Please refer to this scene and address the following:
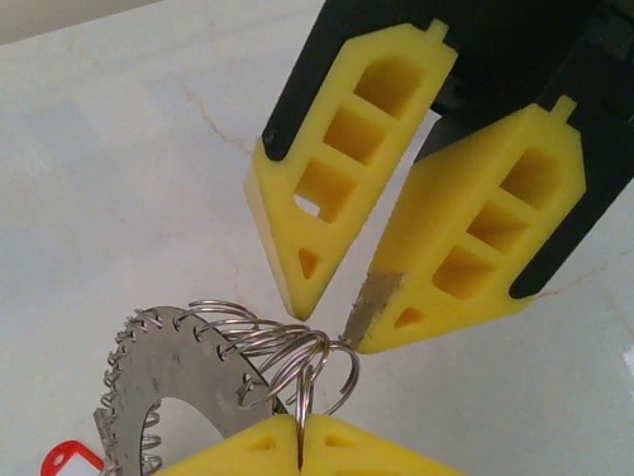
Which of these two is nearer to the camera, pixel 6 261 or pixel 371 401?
pixel 371 401

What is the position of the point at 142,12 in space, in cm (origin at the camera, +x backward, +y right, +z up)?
(-54.3, -19.2, 24.7)

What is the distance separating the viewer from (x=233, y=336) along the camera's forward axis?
118 mm

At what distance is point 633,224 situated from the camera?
241 millimetres

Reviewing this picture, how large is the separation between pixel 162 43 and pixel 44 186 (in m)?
0.194

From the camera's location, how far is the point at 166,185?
0.340 meters

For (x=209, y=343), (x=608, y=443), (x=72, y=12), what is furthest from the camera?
(x=72, y=12)

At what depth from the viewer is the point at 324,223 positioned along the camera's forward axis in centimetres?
10.1

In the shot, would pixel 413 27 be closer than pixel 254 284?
Yes

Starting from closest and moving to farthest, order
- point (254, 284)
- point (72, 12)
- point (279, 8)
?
point (254, 284)
point (279, 8)
point (72, 12)

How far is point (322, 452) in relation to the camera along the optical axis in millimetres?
75

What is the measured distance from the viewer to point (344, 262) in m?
0.264

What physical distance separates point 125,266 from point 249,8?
308 millimetres

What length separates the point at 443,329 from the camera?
10.7 centimetres

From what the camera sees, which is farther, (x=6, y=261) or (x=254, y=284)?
(x=6, y=261)

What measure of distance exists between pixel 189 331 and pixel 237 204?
19.3 centimetres

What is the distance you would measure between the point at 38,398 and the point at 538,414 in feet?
0.788

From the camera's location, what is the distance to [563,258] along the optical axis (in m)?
0.104

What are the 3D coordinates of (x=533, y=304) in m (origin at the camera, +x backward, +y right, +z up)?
(-0.226, 0.097, -0.030)

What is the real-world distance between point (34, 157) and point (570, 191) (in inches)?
16.49

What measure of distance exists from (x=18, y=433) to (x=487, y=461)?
222mm

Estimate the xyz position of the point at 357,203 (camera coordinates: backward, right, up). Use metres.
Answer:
(-0.101, 0.008, 0.007)

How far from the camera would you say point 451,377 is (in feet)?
0.696
